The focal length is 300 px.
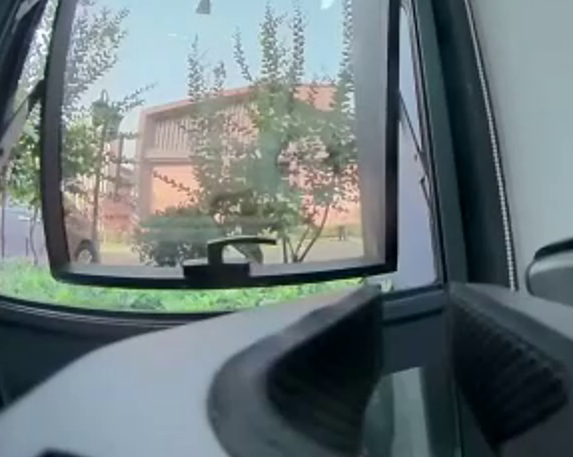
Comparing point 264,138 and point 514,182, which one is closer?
point 514,182

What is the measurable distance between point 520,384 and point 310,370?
0.056 meters

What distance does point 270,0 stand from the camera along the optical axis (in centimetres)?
48.9

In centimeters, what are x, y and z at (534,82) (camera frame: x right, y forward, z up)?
(26.5, 22.5, 15.2)

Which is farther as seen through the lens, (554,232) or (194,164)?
(194,164)

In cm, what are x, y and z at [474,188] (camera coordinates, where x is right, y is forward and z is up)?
(23.1, 32.7, 4.1)

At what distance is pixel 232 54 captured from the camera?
0.516m

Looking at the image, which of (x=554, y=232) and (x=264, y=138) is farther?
(x=264, y=138)

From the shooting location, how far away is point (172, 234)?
588mm

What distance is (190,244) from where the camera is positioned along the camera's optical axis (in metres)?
0.592

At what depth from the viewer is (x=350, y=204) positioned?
0.578 metres

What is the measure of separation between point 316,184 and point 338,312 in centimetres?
48.5

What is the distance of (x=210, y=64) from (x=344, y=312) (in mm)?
552

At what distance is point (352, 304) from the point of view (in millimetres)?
105

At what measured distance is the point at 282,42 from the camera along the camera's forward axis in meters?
0.509

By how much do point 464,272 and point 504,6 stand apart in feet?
1.184

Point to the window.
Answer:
(218,112)

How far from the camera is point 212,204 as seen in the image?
22.71 inches
